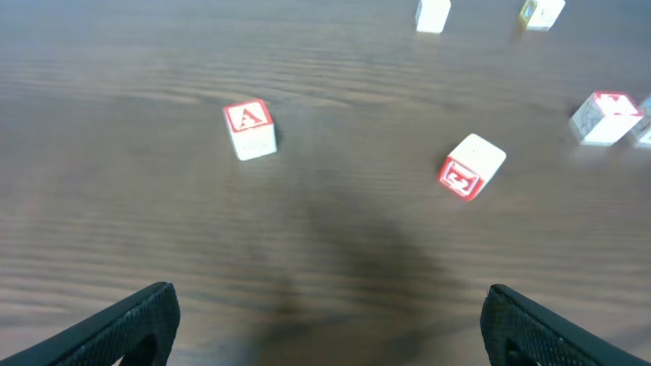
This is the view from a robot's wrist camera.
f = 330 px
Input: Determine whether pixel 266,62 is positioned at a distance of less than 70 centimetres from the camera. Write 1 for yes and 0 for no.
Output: 1
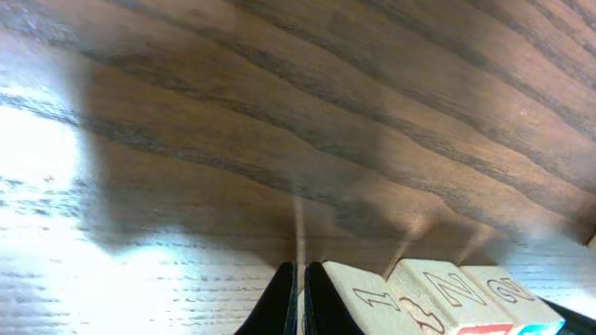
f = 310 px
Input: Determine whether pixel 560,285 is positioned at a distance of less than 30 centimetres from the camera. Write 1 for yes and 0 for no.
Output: 1
